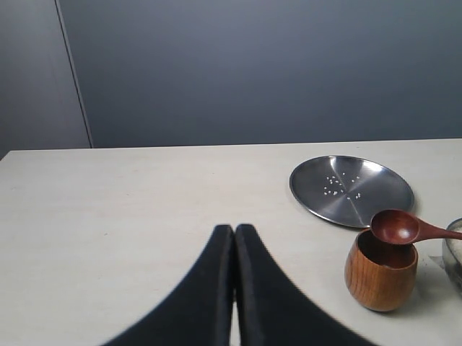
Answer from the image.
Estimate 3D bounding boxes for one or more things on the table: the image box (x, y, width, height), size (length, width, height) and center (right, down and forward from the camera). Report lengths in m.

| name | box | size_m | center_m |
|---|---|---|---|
| brown wooden cup | [344, 229, 74, 82] | [0.070, 0.069, 0.078] | [0.173, 0.118, 0.424] |

